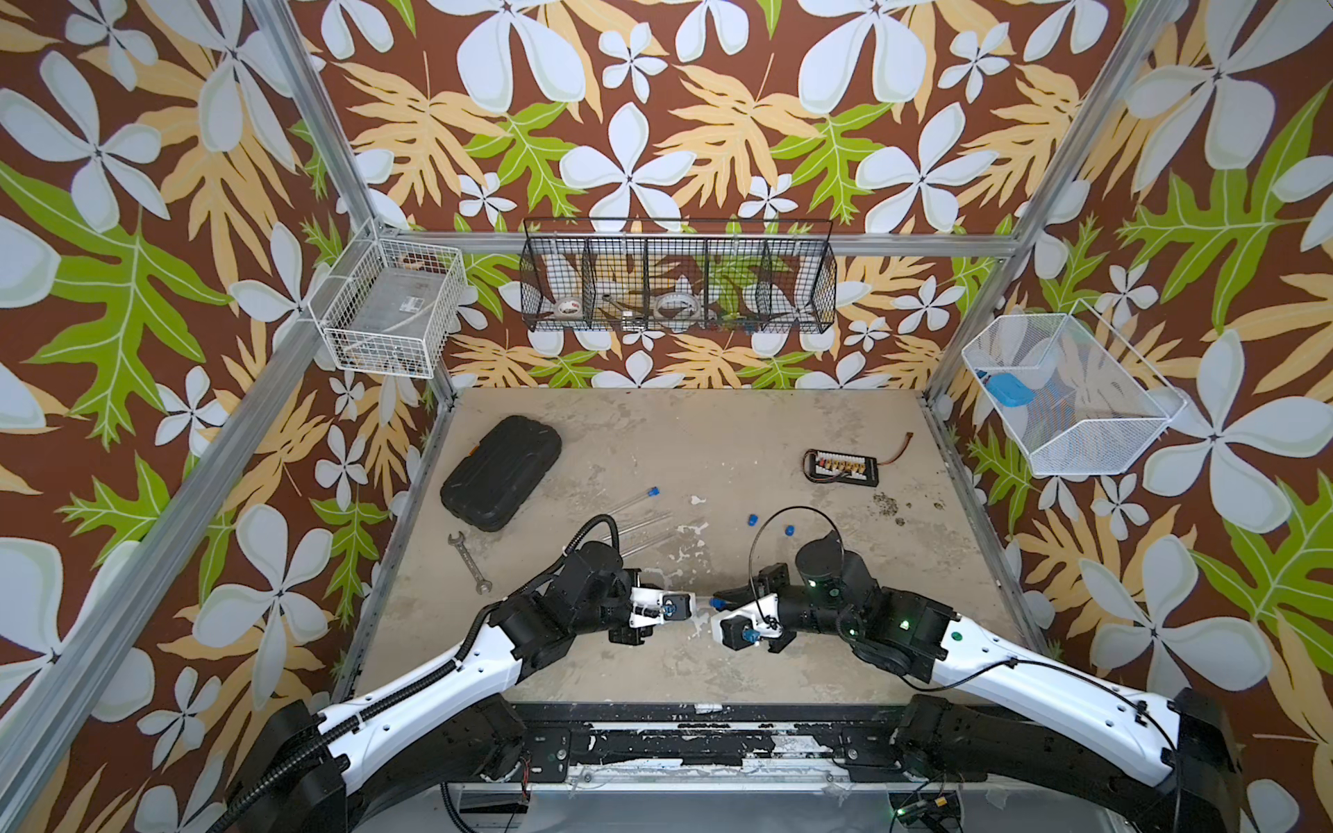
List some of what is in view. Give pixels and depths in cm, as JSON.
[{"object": "black base rail", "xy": [819, 743], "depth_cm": 76.8}, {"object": "clear plastic box", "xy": [401, 302], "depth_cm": 87.5}, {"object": "metal wrench", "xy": [483, 586], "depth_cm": 92.0}, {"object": "black wire basket", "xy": [727, 276], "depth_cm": 100.4}, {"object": "white mesh basket", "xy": [1042, 374], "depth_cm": 89.9}, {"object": "blue item in basket", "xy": [1011, 392], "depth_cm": 86.8}]
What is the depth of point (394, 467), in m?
1.04
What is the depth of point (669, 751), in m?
0.76
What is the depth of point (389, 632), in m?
0.88
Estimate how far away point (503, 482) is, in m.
0.99
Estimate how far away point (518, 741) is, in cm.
66.9
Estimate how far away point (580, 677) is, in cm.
82.8
